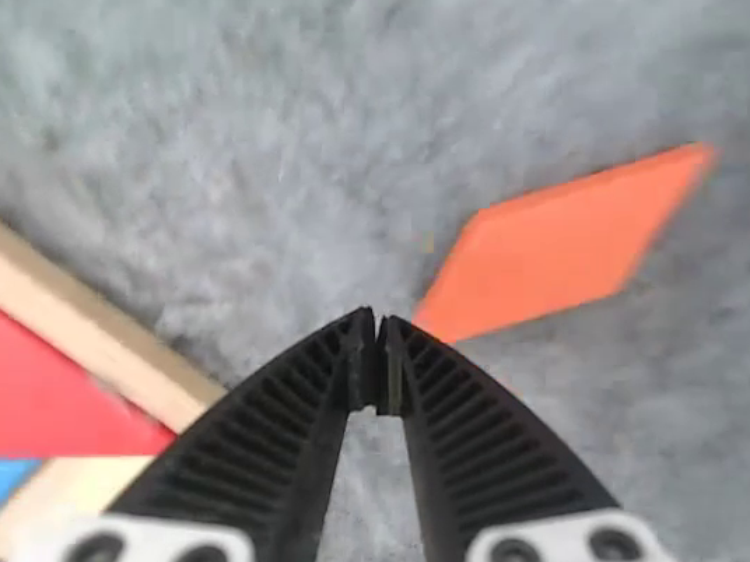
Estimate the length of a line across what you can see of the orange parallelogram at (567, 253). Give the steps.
True size ≈ 2.9 cm
Edges: (547, 186), (583, 302)
Size in pixels = √((583 − 547)² + (302 − 186)²) = 121 px
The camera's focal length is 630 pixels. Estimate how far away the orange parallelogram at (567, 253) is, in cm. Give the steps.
Distance from the camera = focal length × true size / size in pixels = 630 × 2.9 / 121 = 15.1 cm
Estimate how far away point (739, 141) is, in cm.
14.3
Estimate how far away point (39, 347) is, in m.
0.136
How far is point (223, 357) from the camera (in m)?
0.151
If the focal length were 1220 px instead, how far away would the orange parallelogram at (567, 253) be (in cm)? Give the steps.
Distance from the camera = focal length × true size / size in pixels = 1220 × 2.9 / 121 = 29.2 cm
